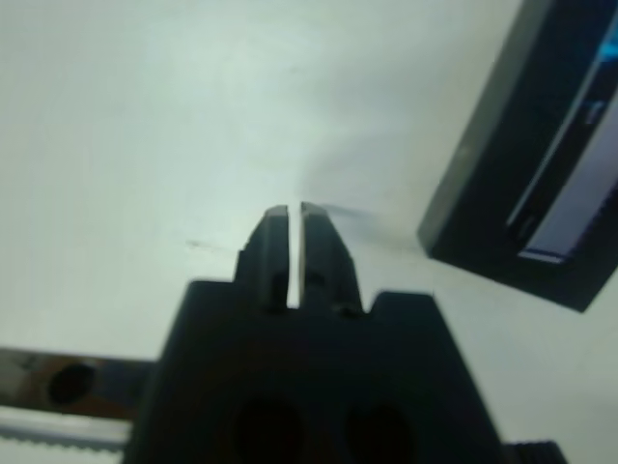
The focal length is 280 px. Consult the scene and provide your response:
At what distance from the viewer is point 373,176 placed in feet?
0.393

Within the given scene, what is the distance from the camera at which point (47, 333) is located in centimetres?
22.2

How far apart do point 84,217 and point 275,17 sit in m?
0.151

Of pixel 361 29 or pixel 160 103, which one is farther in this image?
pixel 160 103

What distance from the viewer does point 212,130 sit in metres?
0.131

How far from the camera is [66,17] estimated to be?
0.131m

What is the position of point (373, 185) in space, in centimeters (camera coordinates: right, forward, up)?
(3.5, 12.1, 2.1)

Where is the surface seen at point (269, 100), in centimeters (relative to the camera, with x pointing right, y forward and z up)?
(-0.9, 12.0, 5.6)

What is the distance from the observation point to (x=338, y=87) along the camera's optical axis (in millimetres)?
111

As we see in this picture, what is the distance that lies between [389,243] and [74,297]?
21.0 cm

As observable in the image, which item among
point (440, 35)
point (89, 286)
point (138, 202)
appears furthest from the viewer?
point (89, 286)

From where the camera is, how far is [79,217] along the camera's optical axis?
17.0cm

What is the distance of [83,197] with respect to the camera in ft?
0.541

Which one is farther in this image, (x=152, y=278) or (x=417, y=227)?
(x=152, y=278)

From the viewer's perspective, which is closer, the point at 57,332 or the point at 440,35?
the point at 440,35

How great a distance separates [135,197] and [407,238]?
0.141 metres

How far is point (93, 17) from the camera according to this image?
0.420 feet

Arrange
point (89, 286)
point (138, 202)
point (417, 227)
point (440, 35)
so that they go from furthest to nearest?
point (89, 286) → point (138, 202) → point (417, 227) → point (440, 35)

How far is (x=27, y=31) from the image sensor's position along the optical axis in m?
0.139

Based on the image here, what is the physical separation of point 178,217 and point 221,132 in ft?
0.171

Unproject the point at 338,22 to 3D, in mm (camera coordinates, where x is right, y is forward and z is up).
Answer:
(17, 104, 77)

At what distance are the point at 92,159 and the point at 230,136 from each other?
0.277ft
